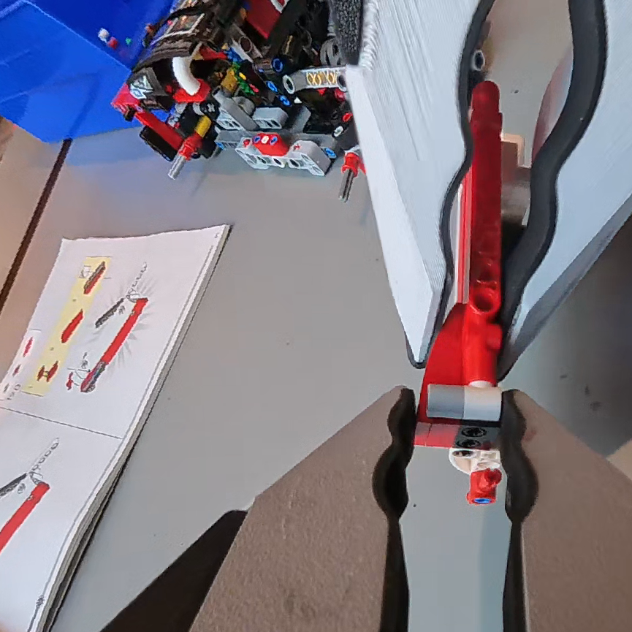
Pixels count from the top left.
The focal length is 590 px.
Work out how far point column 90, row 607 is from point column 378, row 387. Give it in m. Number only.
0.179
I want to know how far point column 72, row 151 is from the camera. Give it in m. Number only.
0.645
Between point column 388, row 191 and point column 235, row 270, which is at greater depth?
point column 235, row 270
How far does the camera sit from point column 90, row 607 in m? Number only.
0.288
Is the distance from the camera to point column 378, row 387 smaller than the distance from the camera to point column 502, row 341?
No.
Estimate depth: point column 580, row 584. Give it in m. Number only.
0.069
